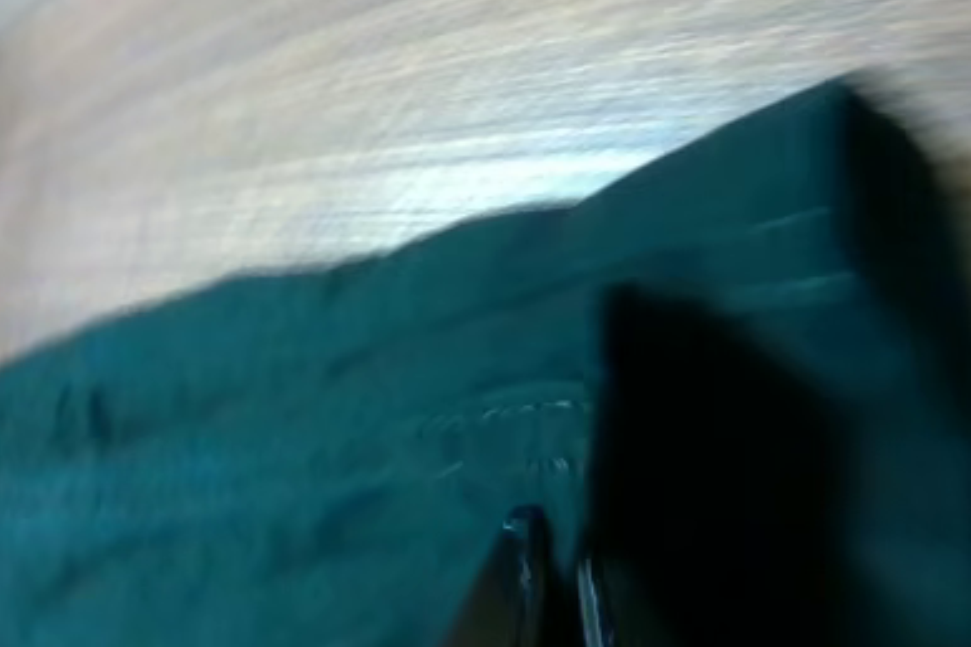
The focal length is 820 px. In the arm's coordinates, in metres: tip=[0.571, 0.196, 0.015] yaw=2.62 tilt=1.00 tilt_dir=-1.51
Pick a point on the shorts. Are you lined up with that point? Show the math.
Shorts: at (282, 474)
Spot straight below the gripper: (677, 544)
Error right in the picture ~ -0.102 m
Error up in the picture ~ 0.014 m
Picture right, in the arm's axes = (cos(yaw), sin(yaw)) = (cos(2.62), sin(2.62)) = (-0.867, 0.498)
Picture up, in the arm's axes = (-sin(yaw), cos(yaw)) = (-0.498, -0.867)
Move = error right * picture right + error up * picture up = -0.102 * (-0.867, 0.498) + 0.014 * (-0.498, -0.867) = (0.081, -0.063) m
New position = tip + move = (0.571, 0.196) + (0.081, -0.063) = (0.652, 0.133) m
Length of the move = sqrt(0.081**2 + (-0.063)**2) = 0.103 m
Lined up (within 0.02 m)? 0.103 >= 0.02, so no
